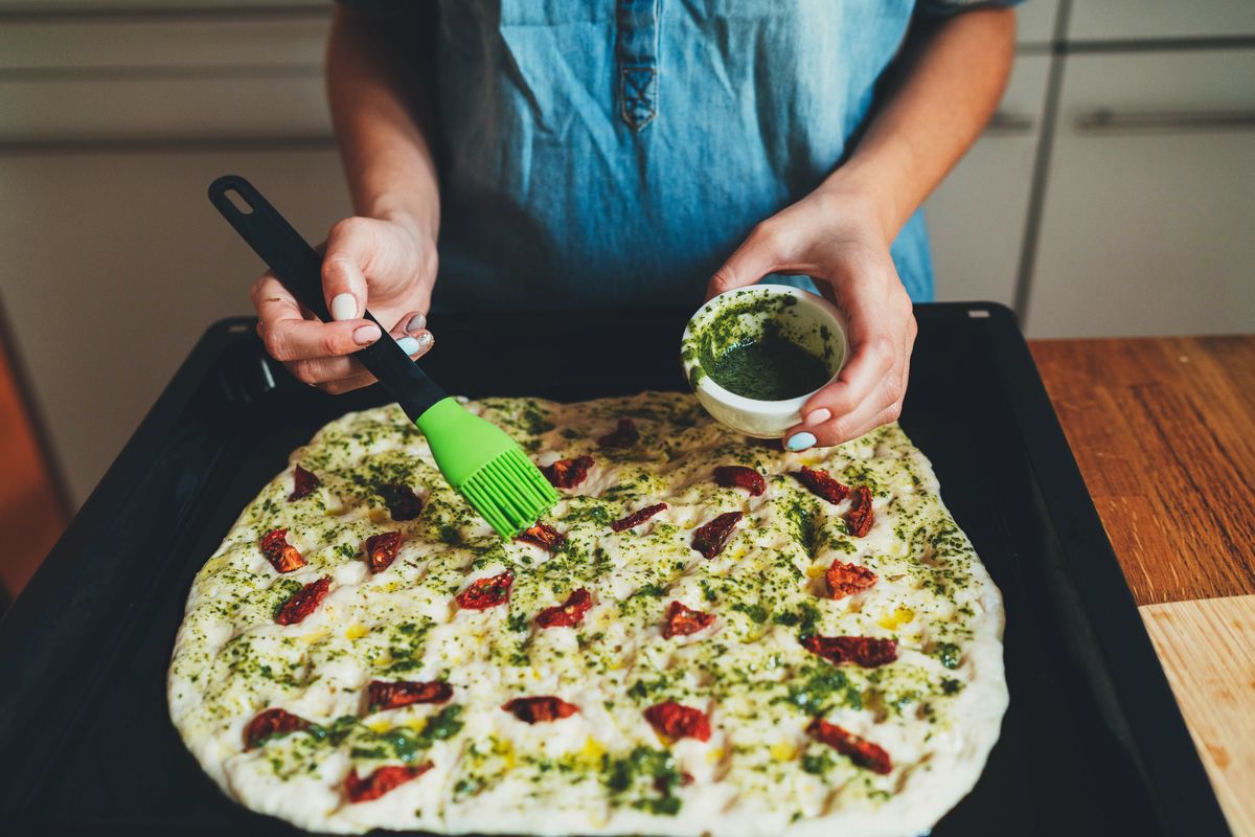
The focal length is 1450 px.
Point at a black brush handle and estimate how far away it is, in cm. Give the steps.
Pixel: (310, 288)
Opposite edges: (218, 180), (428, 406)
Apparent span = sqrt((428 - 218)**2 + (406 - 180)**2) = 309 px
Actual span ~ 14.7 cm
Depth = focal length * actual span / apparent span = 1450 * 14.7 / 309 = 69.0 cm
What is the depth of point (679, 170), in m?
0.766
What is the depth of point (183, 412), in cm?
74.2
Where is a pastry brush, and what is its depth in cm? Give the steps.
Pixel: (401, 376)
Opposite edges: (218, 180), (533, 521)
Apparent span = sqrt((533 - 218)**2 + (521 - 180)**2) = 464 px
Actual span ~ 21.5 cm
Depth = focal length * actual span / apparent span = 1450 * 21.5 / 464 = 67.2 cm
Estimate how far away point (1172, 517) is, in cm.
69.2
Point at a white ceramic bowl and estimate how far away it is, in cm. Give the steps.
Pixel: (743, 327)
Opposite edges: (698, 397), (827, 300)
Apparent span = sqrt((827 - 698)**2 + (397 - 300)**2) = 161 px
Actual span ~ 7.5 cm
Depth = focal length * actual span / apparent span = 1450 * 7.5 / 161 = 67.5 cm
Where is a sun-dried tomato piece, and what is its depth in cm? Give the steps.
Pixel: (849, 746)
Opposite edges: (809, 724), (892, 768)
Apparent span = sqrt((892 - 809)**2 + (768 - 724)**2) = 94 px
Actual span ~ 3.8 cm
Depth = focal length * actual span / apparent span = 1450 * 3.8 / 94 = 58.6 cm
